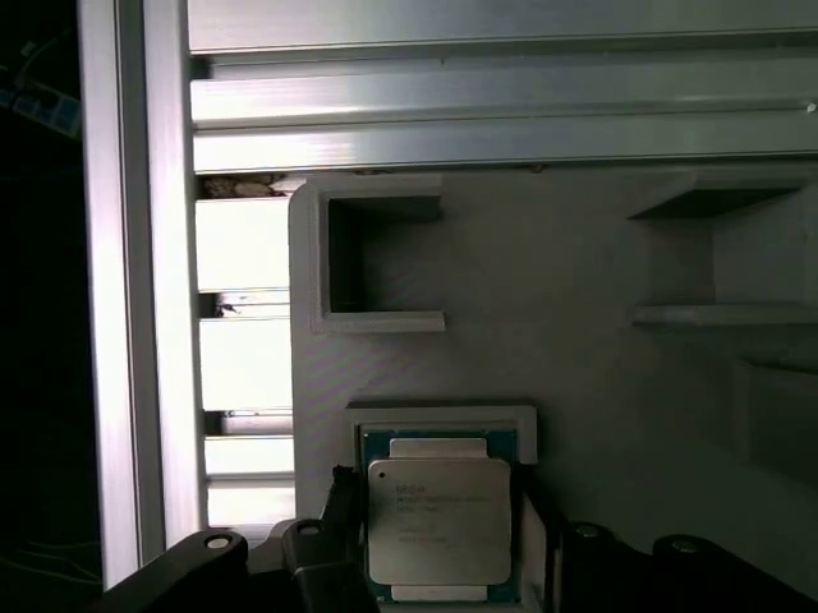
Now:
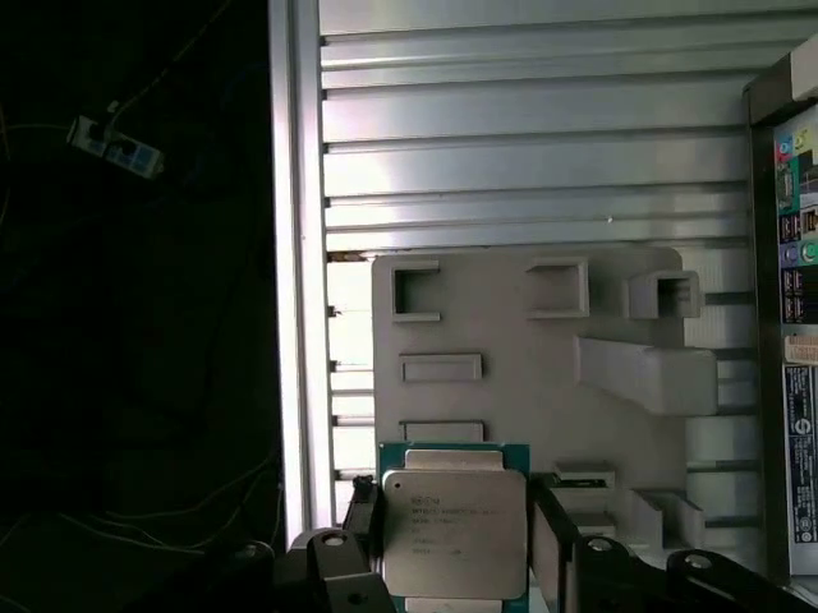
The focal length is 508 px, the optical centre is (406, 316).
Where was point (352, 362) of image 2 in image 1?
[250, 412]
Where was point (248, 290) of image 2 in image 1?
hidden
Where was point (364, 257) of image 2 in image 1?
[279, 189]
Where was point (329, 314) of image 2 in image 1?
[202, 311]
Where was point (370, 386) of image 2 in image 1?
[288, 464]
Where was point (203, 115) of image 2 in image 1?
hidden
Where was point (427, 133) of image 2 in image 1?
out of view
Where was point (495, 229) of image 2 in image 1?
[557, 127]
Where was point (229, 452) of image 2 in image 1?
hidden
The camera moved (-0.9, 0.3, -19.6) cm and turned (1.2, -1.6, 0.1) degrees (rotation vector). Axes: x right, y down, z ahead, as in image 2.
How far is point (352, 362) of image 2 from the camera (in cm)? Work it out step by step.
In image 1: (250, 412)
Lens distortion: small
Without the rotation = (250, 412) rotated by (-1.2, 1.6, -0.1) degrees = (265, 422)
Parallax in x = 265 - 352 = -87 px
Pixels from centre = 265 - 406 = -141 px
Depth = (focal length × move right - pixels from centre × move ahead) / parallax = (508 × (-0.9) - (-141) × (-19.6)) / (-87) = (-457.2 - 2763.6) / (-87) = -3220.8 / (-87) = 37.0 cm
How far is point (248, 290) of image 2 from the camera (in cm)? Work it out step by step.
In image 1: hidden, so can't triangulate
Depth ≈ 120.8 cm
